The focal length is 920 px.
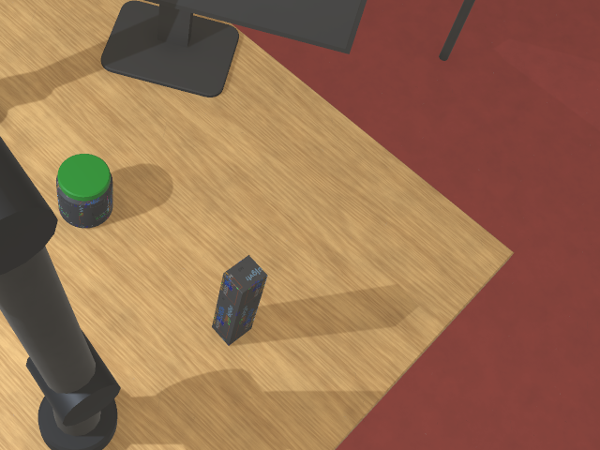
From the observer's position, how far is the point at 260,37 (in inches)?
105.14

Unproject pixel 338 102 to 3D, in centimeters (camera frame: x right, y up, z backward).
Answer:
(10.9, 34.4, -259.8)

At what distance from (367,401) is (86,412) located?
438mm

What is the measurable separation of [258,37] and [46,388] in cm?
174.1

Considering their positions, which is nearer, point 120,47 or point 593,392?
point 120,47

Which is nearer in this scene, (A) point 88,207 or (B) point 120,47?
(A) point 88,207

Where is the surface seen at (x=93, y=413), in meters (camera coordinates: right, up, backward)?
(-0.259, -0.237, -1.148)

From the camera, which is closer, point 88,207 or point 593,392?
point 88,207

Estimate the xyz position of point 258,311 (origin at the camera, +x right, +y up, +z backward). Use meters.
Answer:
(-0.064, -0.133, -1.415)

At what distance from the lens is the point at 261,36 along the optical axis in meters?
2.673

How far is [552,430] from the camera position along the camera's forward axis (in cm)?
220.9

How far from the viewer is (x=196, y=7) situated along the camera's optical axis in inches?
60.39

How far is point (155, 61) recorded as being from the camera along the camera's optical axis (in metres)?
1.611

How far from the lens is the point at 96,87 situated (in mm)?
1574

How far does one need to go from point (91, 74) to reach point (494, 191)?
1.311 meters

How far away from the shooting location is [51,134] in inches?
59.52

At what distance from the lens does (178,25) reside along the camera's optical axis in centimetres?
159.5

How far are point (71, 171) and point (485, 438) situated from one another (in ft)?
4.110

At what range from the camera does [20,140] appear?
1496 millimetres

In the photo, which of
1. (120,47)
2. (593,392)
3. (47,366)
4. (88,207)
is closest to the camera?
(47,366)

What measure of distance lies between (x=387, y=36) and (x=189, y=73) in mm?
1266

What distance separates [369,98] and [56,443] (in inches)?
64.02

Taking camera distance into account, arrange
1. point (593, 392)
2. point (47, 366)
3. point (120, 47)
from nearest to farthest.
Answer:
point (47, 366), point (120, 47), point (593, 392)
